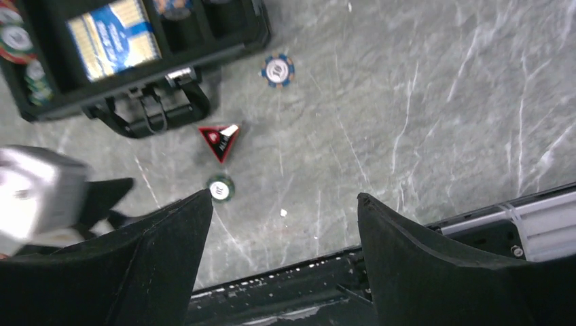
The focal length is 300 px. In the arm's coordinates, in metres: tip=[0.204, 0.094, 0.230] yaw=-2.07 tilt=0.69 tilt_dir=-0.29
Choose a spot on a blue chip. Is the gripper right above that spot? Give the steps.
Blue chip: at (276, 71)
Spot straight below the gripper: (321, 140)
Error right in the image ≈ -0.056 m
Error up in the image ≈ 0.083 m
Image right, in the arm's axes = (cos(yaw), sin(yaw)) = (cos(-2.07), sin(-2.07)) = (-0.479, -0.878)
Image up, in the arm's axes = (-sin(yaw), cos(yaw)) = (0.878, -0.479)
Move = error right × image right + error up × image up = -0.056 × (-0.479, -0.878) + 0.083 × (0.878, -0.479) = (0.100, 0.009) m
New position = tip + move = (0.204, 0.094) + (0.100, 0.009) = (0.304, 0.103) m
Distance to move = √(0.100² + 0.009²) = 0.100 m
Lined up (within 0.02 m)? 0.100 ≥ 0.02, so no
